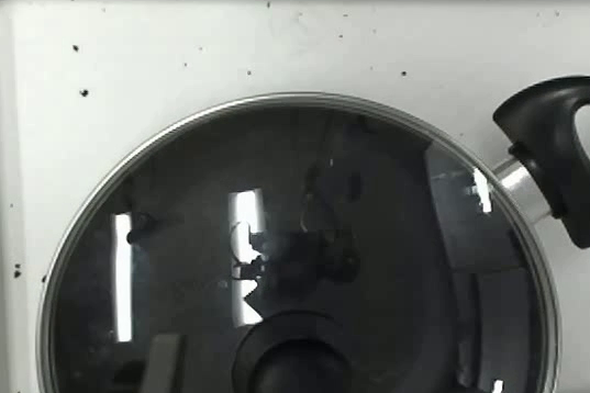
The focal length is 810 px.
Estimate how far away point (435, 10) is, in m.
0.461
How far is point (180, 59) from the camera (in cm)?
46.8
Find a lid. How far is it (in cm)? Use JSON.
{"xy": [301, 236], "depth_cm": 39.1}
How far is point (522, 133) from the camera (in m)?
0.370
